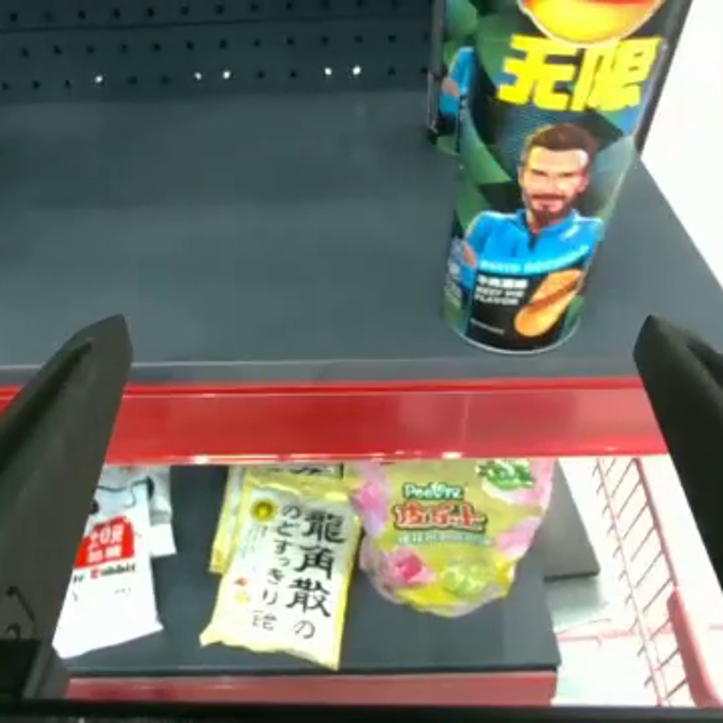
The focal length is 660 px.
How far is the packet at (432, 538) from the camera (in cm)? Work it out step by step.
Actual size ≈ 14.9 cm
Edges: (366, 538), (533, 538)
Apparent size = 533 − 366 = 167 px
Depth = focal length × actual size / apparent size = 660 × 14.9 / 167 = 58.9 cm
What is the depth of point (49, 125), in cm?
47.6
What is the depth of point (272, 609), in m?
0.646
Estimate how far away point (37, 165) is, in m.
0.438
